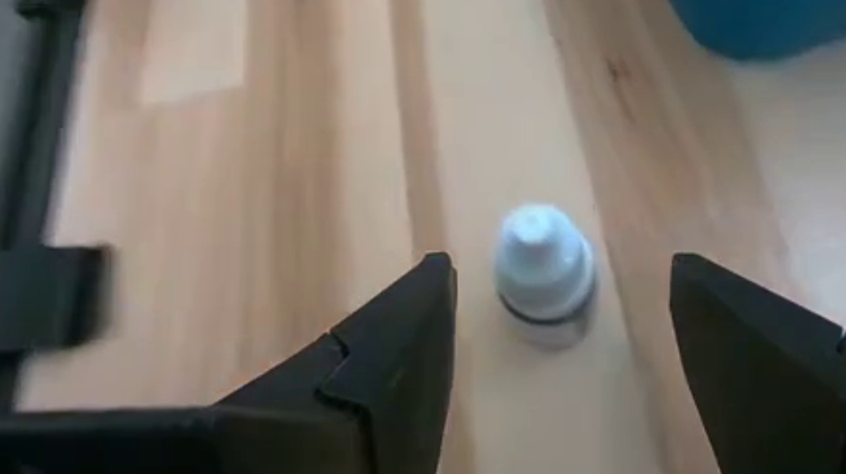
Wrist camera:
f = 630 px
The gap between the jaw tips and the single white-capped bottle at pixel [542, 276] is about 1.1 cm.
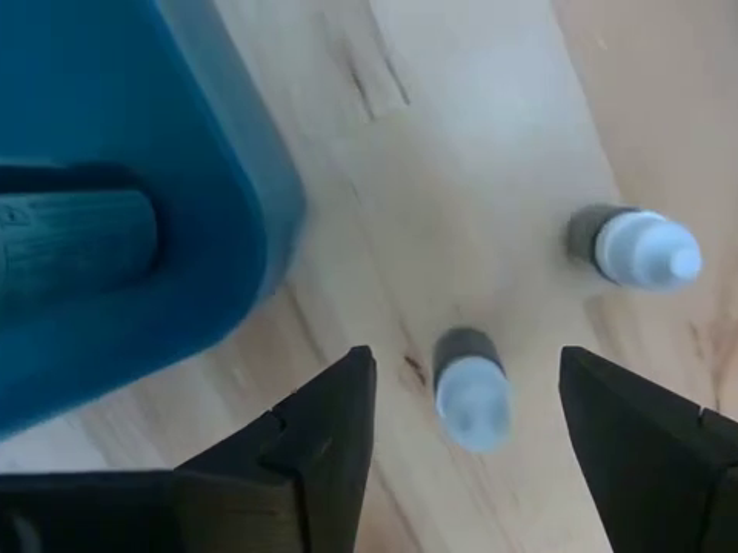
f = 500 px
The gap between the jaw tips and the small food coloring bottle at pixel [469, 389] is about 0.6 cm.
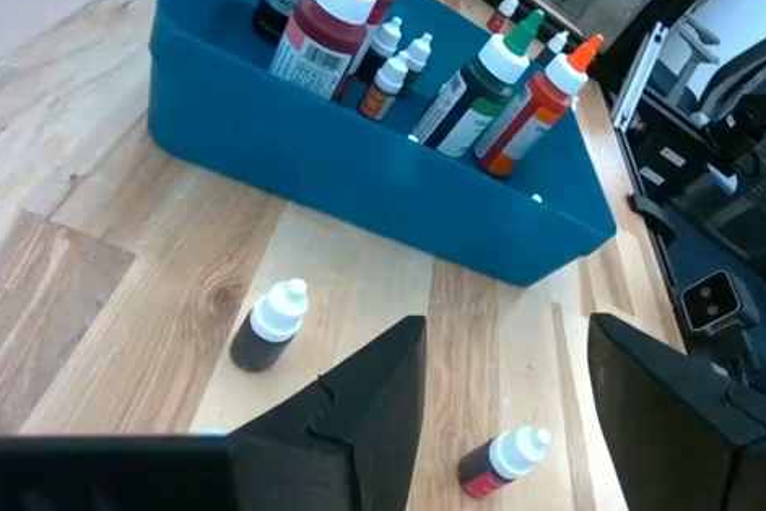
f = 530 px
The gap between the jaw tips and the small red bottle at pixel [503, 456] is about 12.4 cm.
